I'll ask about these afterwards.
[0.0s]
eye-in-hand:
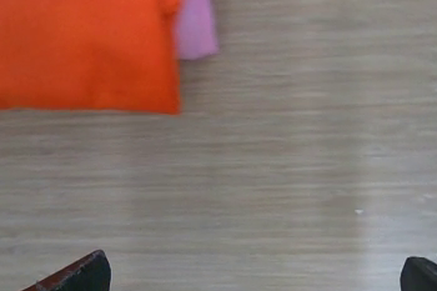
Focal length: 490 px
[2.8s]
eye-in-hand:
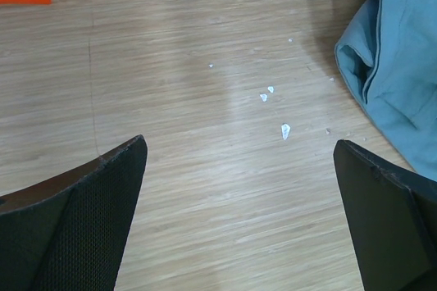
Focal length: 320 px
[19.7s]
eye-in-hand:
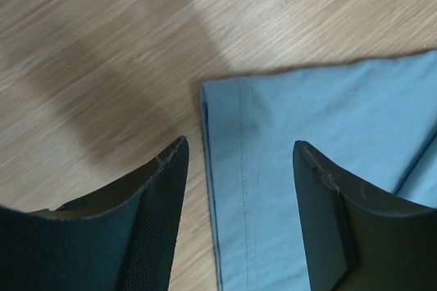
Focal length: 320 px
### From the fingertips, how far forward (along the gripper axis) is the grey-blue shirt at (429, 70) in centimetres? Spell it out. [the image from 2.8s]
Fifteen centimetres

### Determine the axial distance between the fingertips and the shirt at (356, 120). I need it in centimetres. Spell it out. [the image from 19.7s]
Three centimetres

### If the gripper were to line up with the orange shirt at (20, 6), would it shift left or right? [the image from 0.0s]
Left

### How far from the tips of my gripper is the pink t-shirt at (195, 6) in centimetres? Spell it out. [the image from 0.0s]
Twenty-two centimetres

